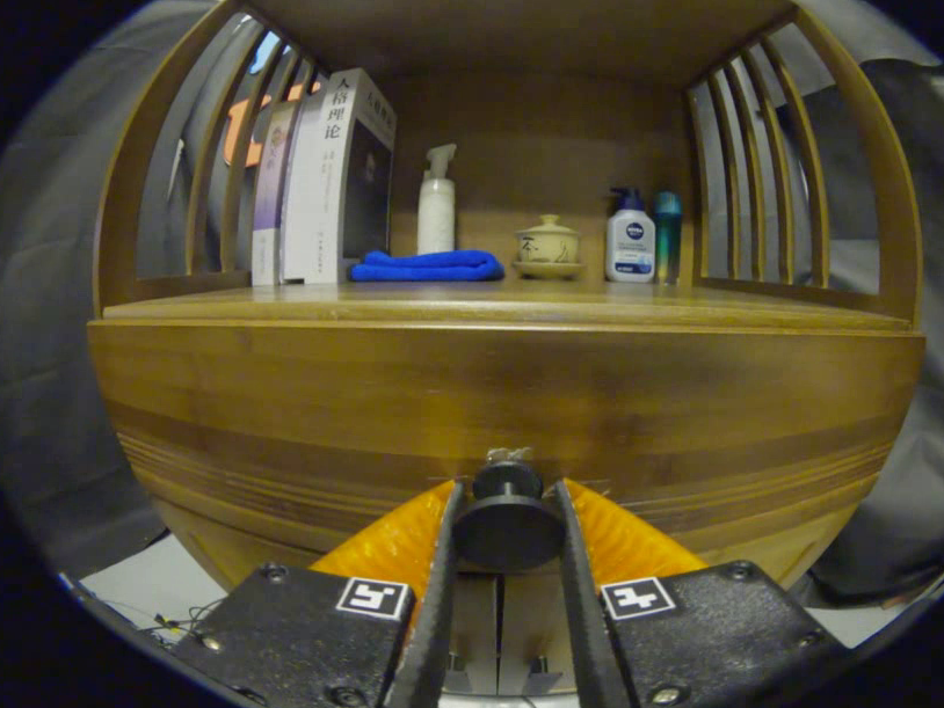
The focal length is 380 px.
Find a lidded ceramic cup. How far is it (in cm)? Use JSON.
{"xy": [547, 245], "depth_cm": 39.8}
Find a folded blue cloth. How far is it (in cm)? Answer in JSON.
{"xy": [427, 265], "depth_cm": 33.6}
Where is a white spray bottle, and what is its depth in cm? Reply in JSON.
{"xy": [436, 201], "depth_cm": 41.2}
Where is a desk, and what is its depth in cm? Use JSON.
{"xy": [505, 305], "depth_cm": 13.5}
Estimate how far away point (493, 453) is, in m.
0.14
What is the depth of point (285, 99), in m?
0.27
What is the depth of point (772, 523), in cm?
15.8
